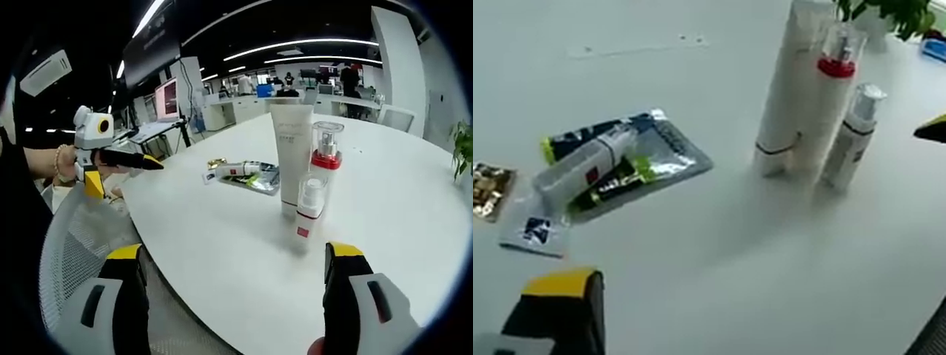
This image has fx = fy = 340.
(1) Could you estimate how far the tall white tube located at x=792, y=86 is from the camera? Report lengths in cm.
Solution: 29.3 centimeters
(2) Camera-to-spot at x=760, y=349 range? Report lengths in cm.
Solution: 21.9 centimeters
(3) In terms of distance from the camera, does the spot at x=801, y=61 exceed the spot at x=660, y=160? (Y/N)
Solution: N
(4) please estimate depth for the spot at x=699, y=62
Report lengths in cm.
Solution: 55.8 centimeters
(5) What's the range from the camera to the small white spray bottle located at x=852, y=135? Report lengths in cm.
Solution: 30.2 centimeters
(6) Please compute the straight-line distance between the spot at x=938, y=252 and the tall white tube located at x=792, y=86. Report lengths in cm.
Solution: 23.6 centimeters
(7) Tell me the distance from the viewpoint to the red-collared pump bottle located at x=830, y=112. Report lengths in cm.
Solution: 33.0 centimeters
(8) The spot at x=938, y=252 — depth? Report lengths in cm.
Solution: 29.1 centimeters
